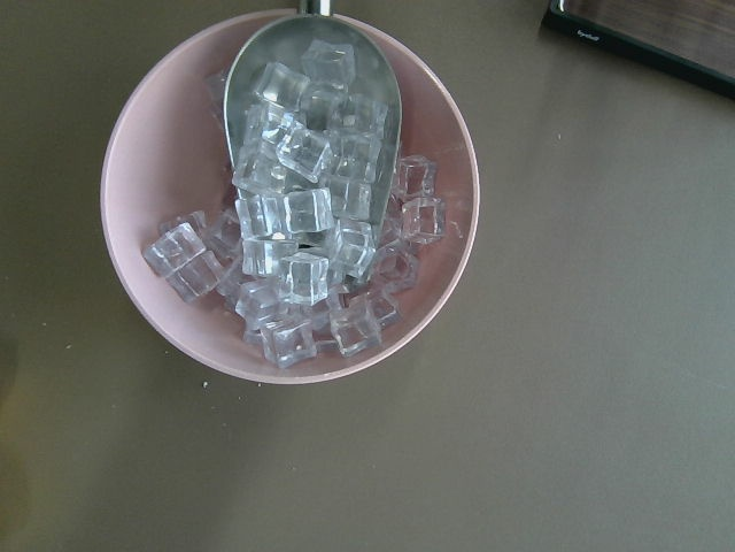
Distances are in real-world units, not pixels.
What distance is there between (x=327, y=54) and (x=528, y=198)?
0.173 m

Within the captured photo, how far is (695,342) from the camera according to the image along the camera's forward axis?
368 mm

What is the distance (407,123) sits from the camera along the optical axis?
1.053ft

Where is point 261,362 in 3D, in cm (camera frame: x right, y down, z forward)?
(-5.9, 4.8, 29.0)

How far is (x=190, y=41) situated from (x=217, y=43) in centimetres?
1.5

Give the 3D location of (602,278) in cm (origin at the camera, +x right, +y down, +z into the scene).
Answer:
(16.3, 0.3, 37.0)

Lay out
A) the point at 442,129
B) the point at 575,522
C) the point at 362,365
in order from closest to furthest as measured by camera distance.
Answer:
the point at 362,365, the point at 442,129, the point at 575,522

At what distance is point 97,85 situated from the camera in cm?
37.8

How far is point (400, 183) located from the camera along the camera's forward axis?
32.8 centimetres

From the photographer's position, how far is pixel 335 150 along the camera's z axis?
0.943ft

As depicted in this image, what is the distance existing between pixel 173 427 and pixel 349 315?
162 mm

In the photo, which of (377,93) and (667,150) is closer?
(377,93)

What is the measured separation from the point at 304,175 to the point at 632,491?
0.996 feet

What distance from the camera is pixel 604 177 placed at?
0.374 metres

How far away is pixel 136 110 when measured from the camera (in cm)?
28.3

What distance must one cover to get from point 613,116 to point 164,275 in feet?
1.051

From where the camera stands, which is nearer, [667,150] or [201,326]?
[201,326]

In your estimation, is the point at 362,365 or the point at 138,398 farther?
the point at 138,398

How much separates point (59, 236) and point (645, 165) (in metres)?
0.416

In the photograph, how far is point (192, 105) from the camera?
31.5cm

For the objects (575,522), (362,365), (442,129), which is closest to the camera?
(362,365)

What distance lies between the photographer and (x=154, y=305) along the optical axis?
283 millimetres

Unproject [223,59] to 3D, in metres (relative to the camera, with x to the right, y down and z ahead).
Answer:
(-0.082, -0.122, 0.301)
